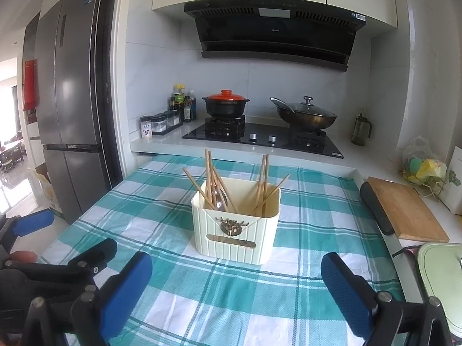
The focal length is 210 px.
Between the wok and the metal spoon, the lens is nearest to the metal spoon.
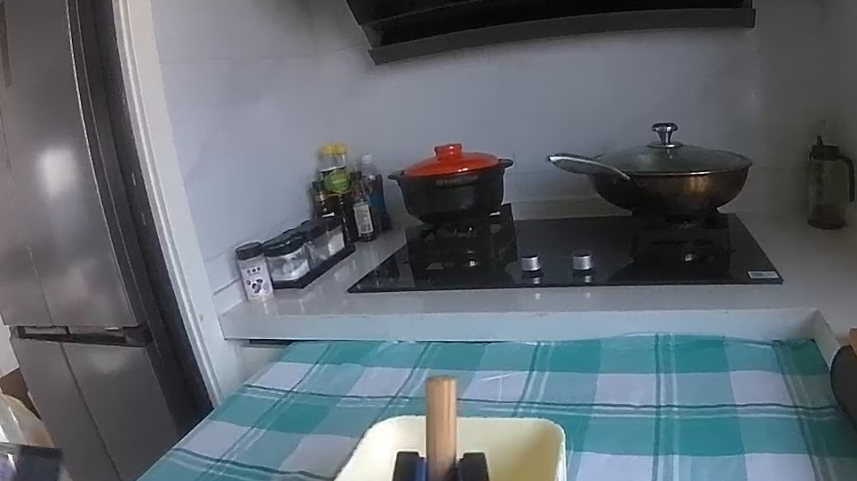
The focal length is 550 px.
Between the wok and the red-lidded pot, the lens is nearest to the wok.
